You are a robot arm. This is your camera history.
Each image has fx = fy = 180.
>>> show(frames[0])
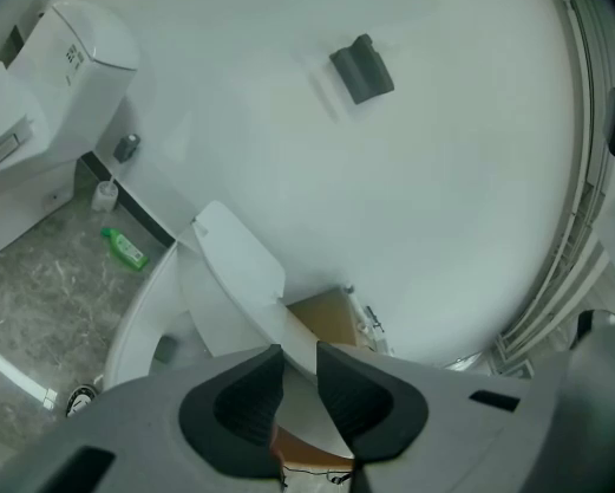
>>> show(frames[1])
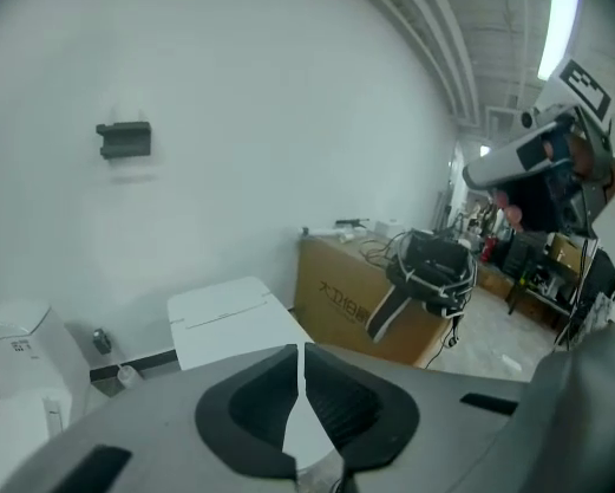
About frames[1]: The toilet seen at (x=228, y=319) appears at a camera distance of 53.8 cm.
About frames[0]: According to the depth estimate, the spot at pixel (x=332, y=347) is 10.1 cm from the camera.
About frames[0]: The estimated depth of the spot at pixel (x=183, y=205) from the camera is 63.2 cm.
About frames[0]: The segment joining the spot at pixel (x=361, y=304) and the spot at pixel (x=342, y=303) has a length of 28.1 cm.
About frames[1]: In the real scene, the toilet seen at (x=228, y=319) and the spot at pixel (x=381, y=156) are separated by 151.4 cm, point to point.
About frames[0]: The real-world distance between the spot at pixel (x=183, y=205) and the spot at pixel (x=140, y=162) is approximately 25.1 cm.
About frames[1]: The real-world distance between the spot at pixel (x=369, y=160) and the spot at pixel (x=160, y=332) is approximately 166.8 cm.
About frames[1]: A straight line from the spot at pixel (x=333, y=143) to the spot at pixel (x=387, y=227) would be 74.0 cm long.
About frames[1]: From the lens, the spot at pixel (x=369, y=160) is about 122.1 cm away.
